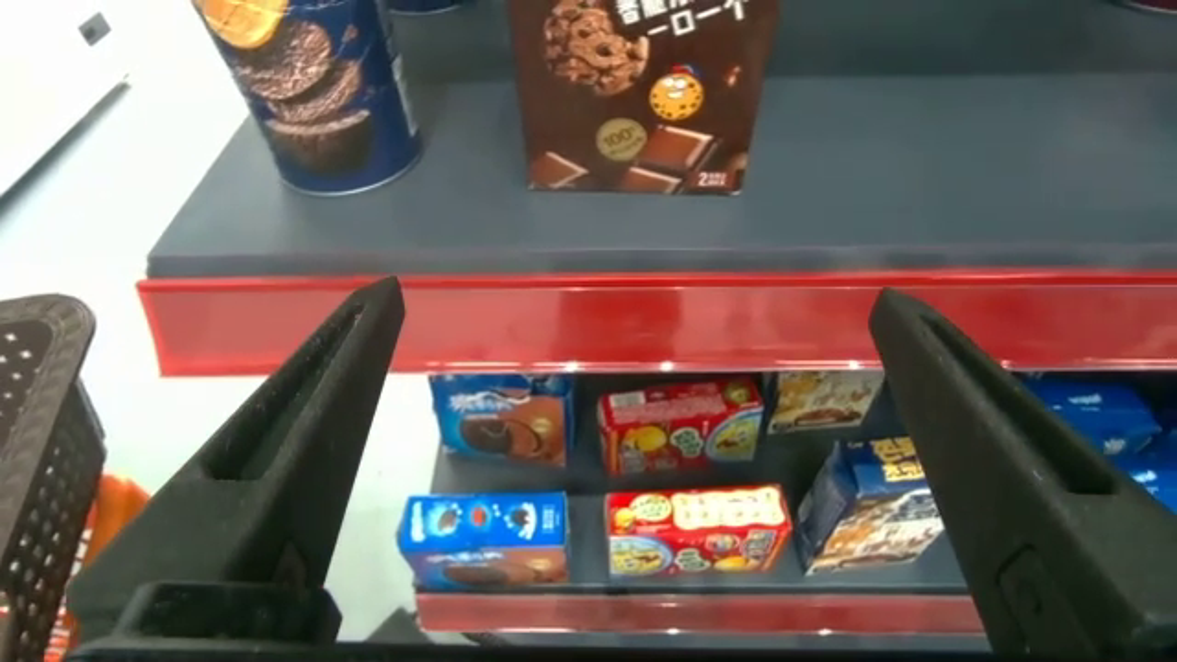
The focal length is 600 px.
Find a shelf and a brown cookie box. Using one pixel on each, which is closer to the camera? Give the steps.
Shelf: at (922, 221), depth ≈ 22.9 cm
Brown cookie box: at (635, 92), depth ≈ 20.6 cm
Comparison: 20.6 < 22.9
Answer: brown cookie box
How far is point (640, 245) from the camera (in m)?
0.222
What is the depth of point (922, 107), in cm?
28.1
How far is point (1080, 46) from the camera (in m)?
0.320
